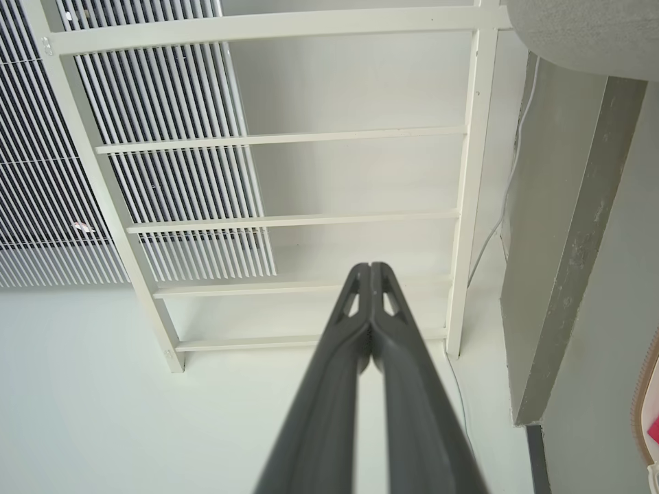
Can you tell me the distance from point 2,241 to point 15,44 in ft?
2.159

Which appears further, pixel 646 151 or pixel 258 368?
pixel 258 368

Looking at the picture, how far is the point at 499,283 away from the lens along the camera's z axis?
1028 millimetres

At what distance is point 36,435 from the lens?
1.096 metres

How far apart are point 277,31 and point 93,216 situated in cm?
81.7

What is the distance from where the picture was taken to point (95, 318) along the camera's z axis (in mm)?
1196

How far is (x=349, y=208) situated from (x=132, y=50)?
2.156 feet

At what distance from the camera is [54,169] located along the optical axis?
0.987m

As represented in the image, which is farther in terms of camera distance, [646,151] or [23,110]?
[23,110]

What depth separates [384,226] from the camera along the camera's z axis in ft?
3.499

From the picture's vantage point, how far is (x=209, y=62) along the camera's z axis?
28.77 inches

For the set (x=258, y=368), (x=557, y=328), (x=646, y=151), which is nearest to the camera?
(x=646, y=151)

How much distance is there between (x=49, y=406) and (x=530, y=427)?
4.915 ft

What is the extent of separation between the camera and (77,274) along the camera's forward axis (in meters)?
1.201

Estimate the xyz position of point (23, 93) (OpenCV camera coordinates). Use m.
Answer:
(-0.769, -0.386, 0.870)

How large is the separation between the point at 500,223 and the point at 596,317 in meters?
0.385

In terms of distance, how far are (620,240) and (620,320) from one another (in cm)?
15.6

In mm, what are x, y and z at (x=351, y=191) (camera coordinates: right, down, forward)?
(70, -171, 1038)

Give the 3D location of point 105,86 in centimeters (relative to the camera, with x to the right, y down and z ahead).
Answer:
(-48.7, -35.1, 75.5)

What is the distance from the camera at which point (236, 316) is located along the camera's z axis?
3.589 feet

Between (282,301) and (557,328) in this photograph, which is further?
(282,301)

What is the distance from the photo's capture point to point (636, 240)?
21.28 inches

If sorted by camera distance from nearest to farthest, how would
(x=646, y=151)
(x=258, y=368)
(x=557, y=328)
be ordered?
1. (x=646, y=151)
2. (x=557, y=328)
3. (x=258, y=368)
